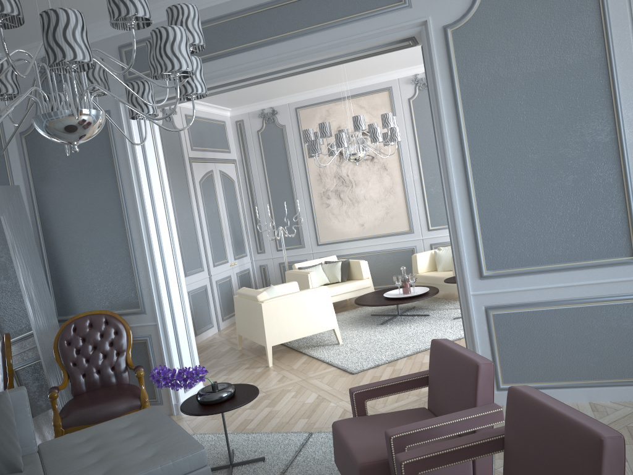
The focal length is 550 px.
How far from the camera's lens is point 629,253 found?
2884 mm

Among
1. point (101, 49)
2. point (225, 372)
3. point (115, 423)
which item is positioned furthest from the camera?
point (225, 372)

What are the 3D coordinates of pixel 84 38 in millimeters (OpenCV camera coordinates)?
(-615, -501, 1452)

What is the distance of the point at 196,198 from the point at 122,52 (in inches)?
111

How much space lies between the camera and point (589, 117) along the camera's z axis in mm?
2881

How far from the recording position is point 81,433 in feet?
9.04

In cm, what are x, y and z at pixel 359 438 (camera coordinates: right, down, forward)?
(17, 85, 220)

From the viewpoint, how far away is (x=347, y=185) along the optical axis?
7.08 meters

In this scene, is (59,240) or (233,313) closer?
(59,240)

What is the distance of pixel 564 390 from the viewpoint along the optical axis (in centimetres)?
305

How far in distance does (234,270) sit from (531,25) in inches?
195

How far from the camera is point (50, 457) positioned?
251 cm

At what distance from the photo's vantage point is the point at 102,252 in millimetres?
3938

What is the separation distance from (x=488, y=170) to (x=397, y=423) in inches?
59.2

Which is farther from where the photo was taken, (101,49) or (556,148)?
(101,49)

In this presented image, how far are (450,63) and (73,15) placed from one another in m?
2.17

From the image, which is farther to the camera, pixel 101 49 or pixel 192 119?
pixel 101 49

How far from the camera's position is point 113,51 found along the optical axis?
3.75 metres

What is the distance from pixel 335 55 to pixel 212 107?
13.0ft

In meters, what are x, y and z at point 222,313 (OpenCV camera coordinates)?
(-1.13, 1.03, 6.60)

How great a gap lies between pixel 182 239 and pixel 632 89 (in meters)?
4.52

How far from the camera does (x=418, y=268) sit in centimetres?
622

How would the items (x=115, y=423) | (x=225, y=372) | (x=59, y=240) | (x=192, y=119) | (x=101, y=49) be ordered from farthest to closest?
(x=225, y=372) > (x=59, y=240) > (x=101, y=49) > (x=115, y=423) > (x=192, y=119)
